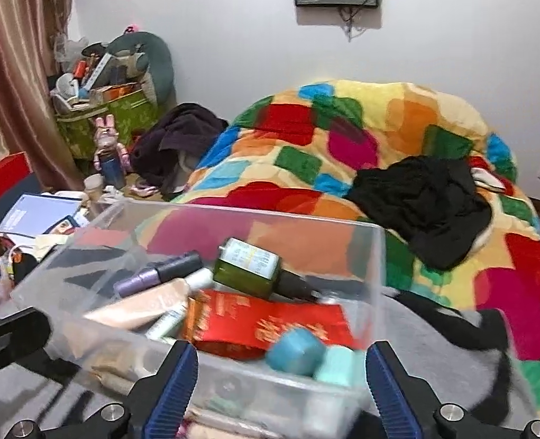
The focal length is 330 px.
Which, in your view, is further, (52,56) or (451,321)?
(52,56)

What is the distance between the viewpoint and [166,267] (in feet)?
0.956

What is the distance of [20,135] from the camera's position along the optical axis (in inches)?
55.54

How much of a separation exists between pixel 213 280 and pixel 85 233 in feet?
0.420

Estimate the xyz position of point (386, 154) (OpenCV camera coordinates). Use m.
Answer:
(0.297, -0.174, 0.794)

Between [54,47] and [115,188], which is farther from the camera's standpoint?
[54,47]

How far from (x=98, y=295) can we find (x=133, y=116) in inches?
62.83

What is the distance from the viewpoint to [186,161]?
99.7 cm

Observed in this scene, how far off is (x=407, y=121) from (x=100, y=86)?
5.371 ft

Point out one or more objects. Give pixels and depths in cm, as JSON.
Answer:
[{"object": "teal tape roll", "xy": [296, 350], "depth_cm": 19.5}]

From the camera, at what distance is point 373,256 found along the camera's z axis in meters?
0.237

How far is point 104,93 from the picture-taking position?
1.524 m

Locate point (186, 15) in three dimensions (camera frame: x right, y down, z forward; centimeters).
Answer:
(-46.8, -117.9, 156.0)

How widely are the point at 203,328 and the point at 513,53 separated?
1.822 meters

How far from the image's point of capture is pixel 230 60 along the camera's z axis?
5.461 feet

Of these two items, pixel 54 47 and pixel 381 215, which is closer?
pixel 381 215

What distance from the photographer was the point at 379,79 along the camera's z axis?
1506mm

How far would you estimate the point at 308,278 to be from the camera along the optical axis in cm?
29.6
